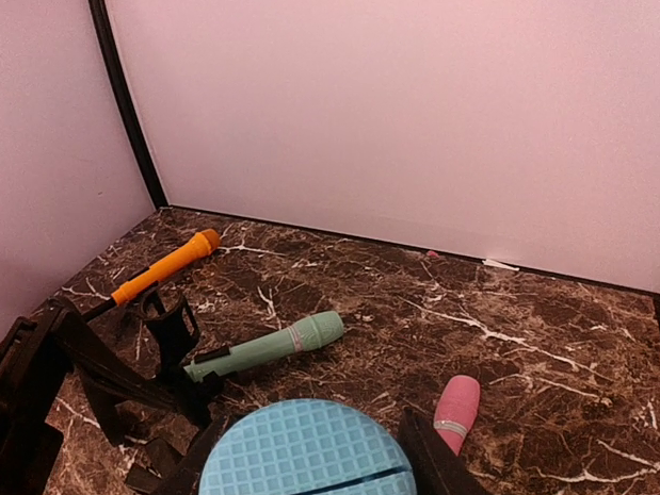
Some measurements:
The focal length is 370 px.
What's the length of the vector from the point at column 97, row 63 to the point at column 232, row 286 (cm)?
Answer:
65.2
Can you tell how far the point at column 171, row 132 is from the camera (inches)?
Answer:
30.6
